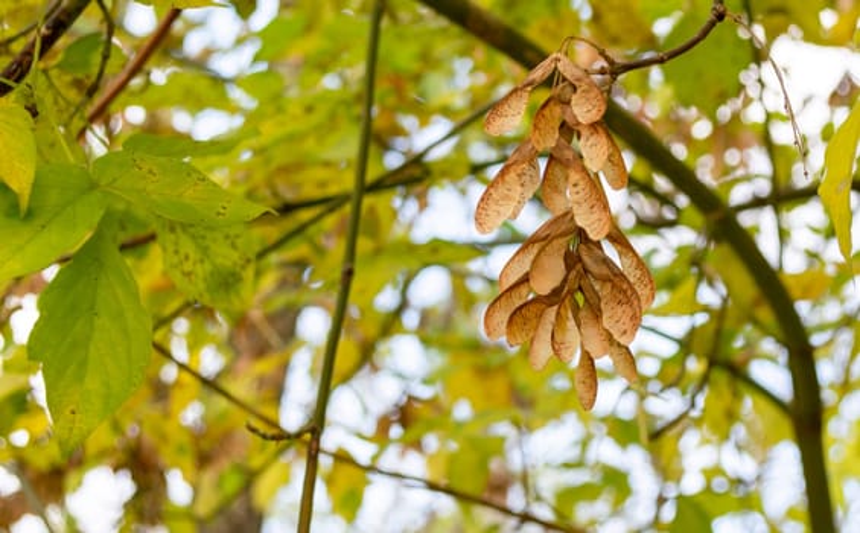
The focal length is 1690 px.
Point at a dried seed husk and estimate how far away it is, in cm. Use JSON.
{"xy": [612, 293], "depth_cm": 52.4}
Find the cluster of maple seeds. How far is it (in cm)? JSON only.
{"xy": [570, 241], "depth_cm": 53.2}
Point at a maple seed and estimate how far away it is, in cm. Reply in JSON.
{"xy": [504, 308], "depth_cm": 53.8}
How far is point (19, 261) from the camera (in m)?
0.572
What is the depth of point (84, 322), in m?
0.617
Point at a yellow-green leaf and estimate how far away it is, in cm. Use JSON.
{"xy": [90, 340], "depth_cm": 61.5}
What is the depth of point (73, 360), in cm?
61.3
